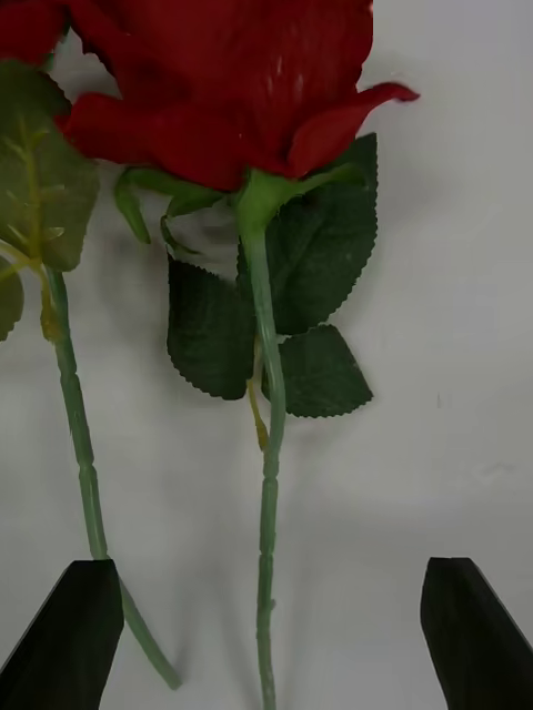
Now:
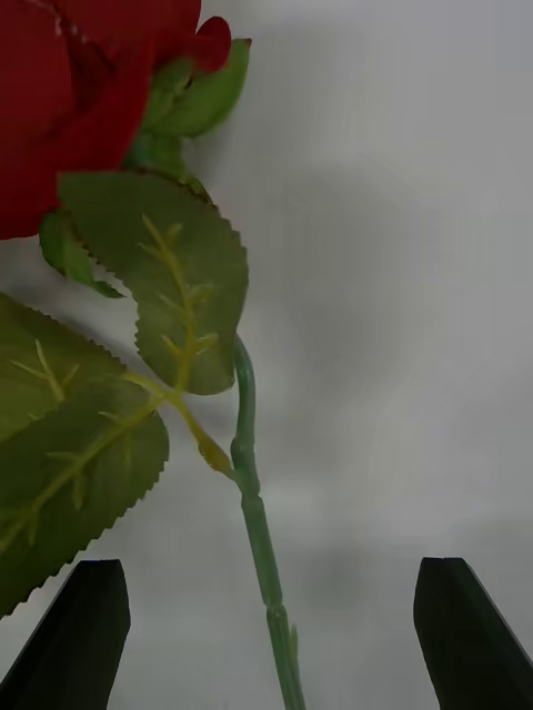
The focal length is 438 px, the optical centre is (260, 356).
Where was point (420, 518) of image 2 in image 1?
[172, 441]
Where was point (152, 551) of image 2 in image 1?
out of view
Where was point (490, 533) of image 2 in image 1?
[226, 456]
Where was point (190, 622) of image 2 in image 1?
out of view
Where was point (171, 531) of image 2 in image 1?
out of view
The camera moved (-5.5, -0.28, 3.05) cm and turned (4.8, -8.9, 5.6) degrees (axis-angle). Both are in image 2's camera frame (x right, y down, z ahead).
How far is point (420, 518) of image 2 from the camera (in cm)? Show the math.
In image 1: (172, 441)
Lens distortion: small
Without the rotation = (172, 441) rotated by (-4.8, 8.9, -5.6) degrees = (251, 483)
Parallax in x = 251 - 420 = -169 px
Pixels from centre = 251 - 260 = -9 px
Depth = (focal length * move right - pixels from centre * move ahead) / parallax = (438 * (-5.5) - (-9) * 3.05) / (-169) = (-2409 - (-27.45)) / (-169) = -2381.55 / (-169) = 14.1 cm
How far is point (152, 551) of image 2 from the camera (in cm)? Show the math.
In image 1: out of view, so can't triangulate
Depth by eye ≈ 15.5 cm
